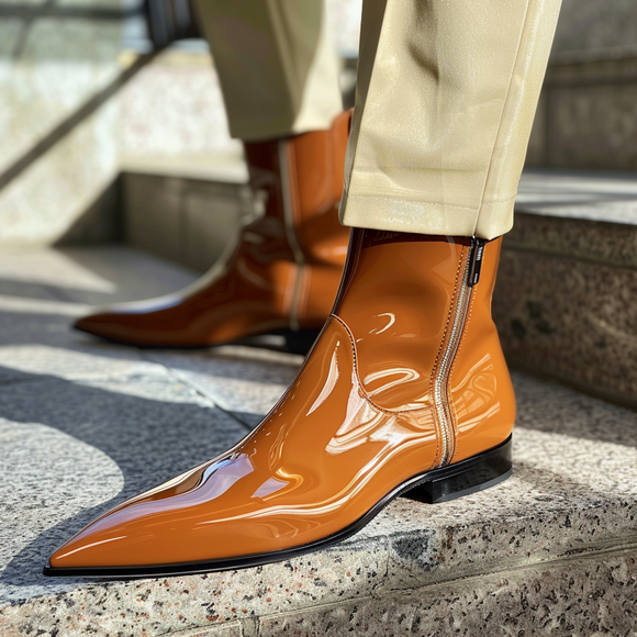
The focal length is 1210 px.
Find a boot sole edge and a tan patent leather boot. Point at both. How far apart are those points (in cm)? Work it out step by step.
Boot sole edge: at (412, 489), depth ~ 68.9 cm
Tan patent leather boot: at (342, 424), depth ~ 65.0 cm
Offset in the image plane ~ 5.7 cm
Depth offset = 68.9 - 65.0 = 3.9 cm
Total distance = sqrt(offset in the image plane**2 + depth offset**2) = sqrt(5.7**2 + 3.9**2) = 6.9 cm
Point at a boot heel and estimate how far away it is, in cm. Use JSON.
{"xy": [465, 476], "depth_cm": 69.5}
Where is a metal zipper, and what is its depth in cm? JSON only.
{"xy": [454, 346], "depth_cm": 67.4}
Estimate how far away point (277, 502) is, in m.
0.63
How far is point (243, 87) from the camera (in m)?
0.99
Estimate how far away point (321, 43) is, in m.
0.98
